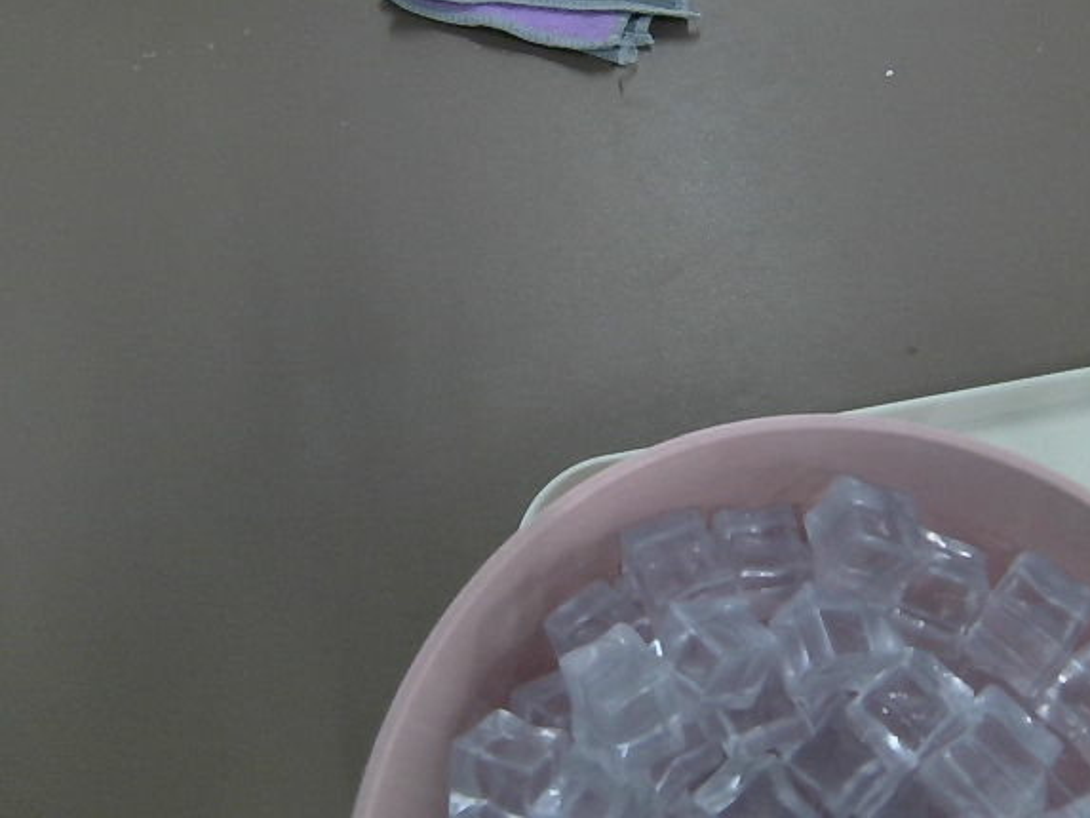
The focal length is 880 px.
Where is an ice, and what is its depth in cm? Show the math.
Position in the image: (1030, 626)
Opposite edges: (995, 678), (1063, 572)
Span in pixels = √((1063 - 995)² + (678 - 572)²) = 126 px
True span ≈ 3.1 cm
Distance from the camera = focal length × true span / span in pixels = 880 × 3.1 / 126 = 21.7 cm
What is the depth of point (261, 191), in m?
0.36
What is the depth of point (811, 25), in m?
0.37
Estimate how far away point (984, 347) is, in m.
0.32
